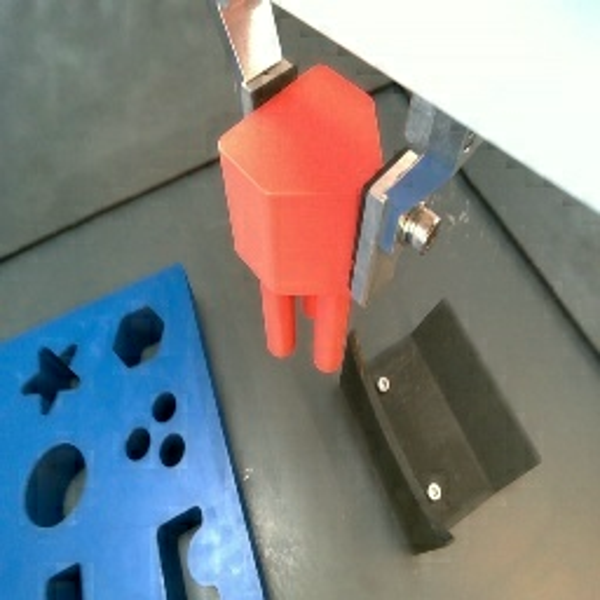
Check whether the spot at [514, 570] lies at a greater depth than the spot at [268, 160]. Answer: Yes.
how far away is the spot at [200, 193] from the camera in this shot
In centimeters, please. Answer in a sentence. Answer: It's 43.0 centimeters away.
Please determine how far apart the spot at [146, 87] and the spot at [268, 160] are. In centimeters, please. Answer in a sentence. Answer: I'd say 34.9 centimeters.
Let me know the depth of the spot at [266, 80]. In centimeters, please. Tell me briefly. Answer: 13.8 centimeters or so.
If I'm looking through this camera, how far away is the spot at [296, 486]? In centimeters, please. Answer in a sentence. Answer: Its depth is about 30.4 centimeters.
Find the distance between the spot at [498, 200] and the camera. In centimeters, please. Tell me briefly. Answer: 39.8 centimeters from the camera.
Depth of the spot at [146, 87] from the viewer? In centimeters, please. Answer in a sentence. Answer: I'd estimate 40.4 centimeters.
